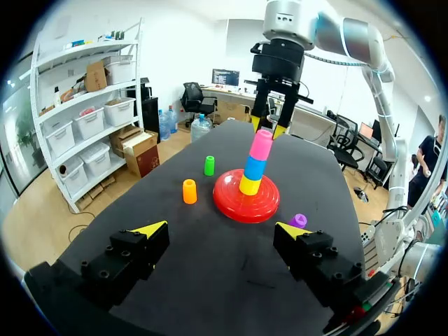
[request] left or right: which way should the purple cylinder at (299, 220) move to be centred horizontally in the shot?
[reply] Left.
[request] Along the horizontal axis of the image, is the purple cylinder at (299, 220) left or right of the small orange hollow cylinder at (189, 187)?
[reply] Right.
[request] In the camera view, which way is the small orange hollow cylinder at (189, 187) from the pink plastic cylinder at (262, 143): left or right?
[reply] Left.
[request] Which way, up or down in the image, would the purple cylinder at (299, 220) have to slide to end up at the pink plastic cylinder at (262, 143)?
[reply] Up.
